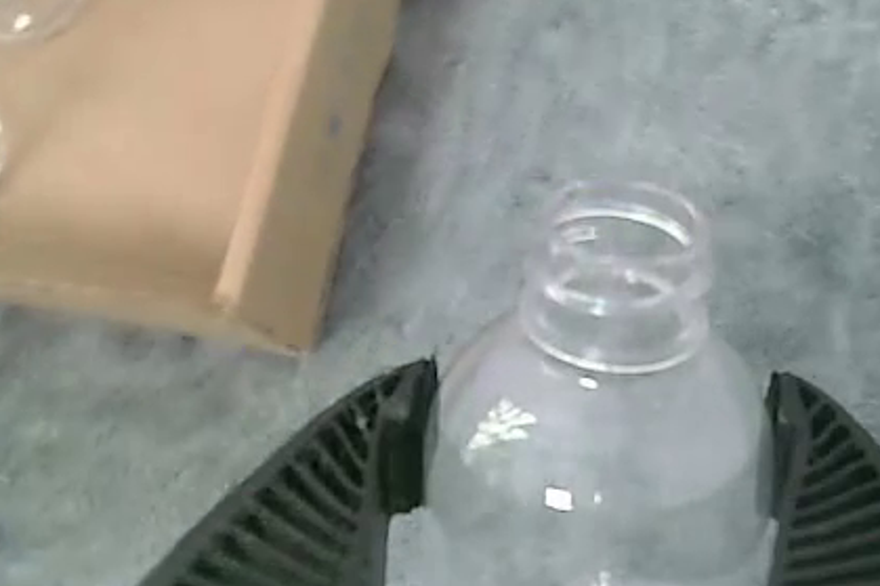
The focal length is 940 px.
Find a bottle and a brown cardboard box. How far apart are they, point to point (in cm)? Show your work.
Bottle: at (601, 463), depth ≈ 12.0 cm
Brown cardboard box: at (187, 133), depth ≈ 24.4 cm
Offset in the image plane ≈ 11.6 cm
Depth offset = 24.4 − 12.0 = 12.4 cm
Distance = √(offset in the image plane² + depth offset²) = √(11.6² + 12.4²) = 17.0 cm
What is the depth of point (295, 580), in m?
0.09
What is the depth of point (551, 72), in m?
0.25
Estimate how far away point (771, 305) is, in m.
0.23
